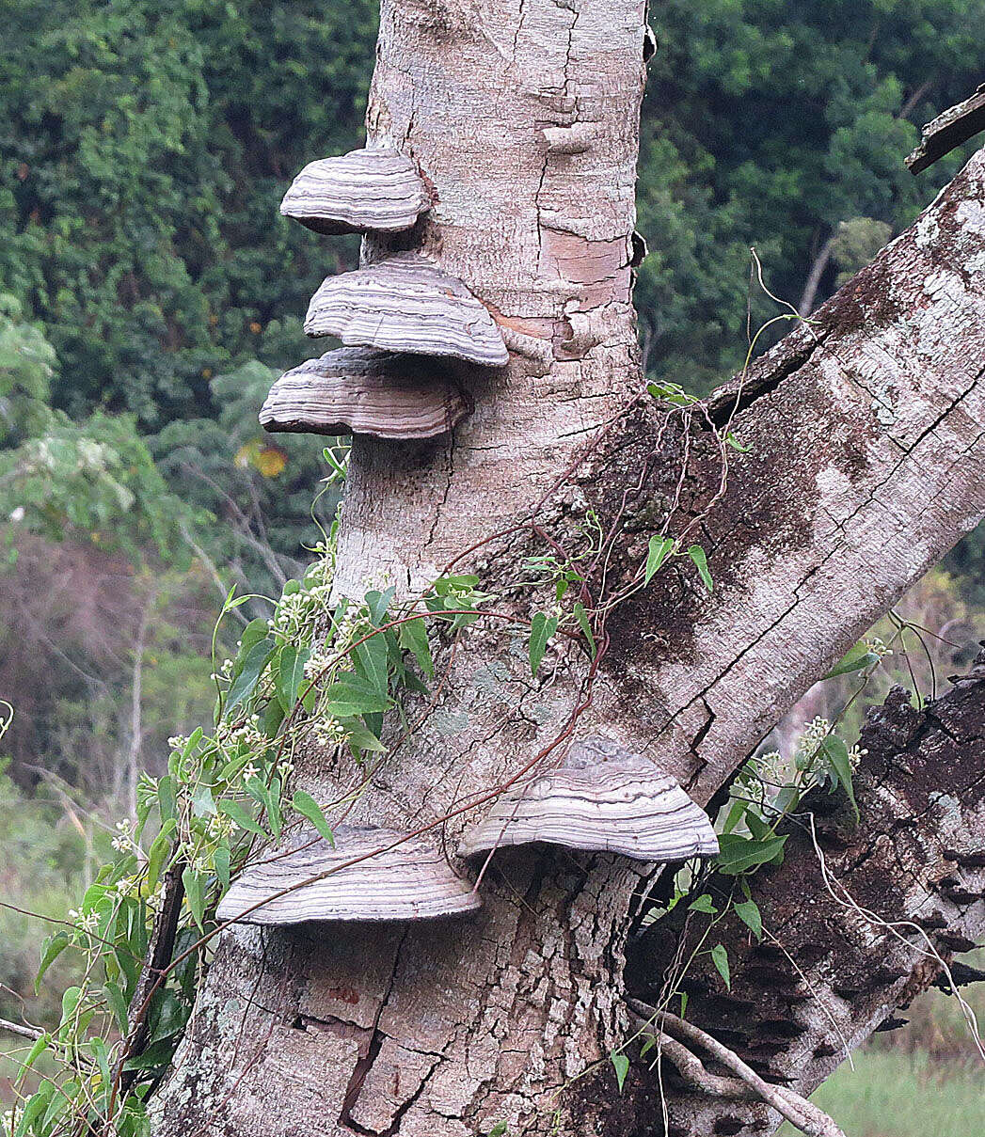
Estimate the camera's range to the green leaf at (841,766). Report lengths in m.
1.225 m.
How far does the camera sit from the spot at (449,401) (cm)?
119.8 cm.
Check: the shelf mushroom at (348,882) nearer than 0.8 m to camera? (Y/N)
N.
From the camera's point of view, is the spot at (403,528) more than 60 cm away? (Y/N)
Y.
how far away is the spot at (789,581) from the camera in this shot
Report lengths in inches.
45.6 in.
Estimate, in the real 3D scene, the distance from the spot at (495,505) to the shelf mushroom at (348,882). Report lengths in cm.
27.2 cm.
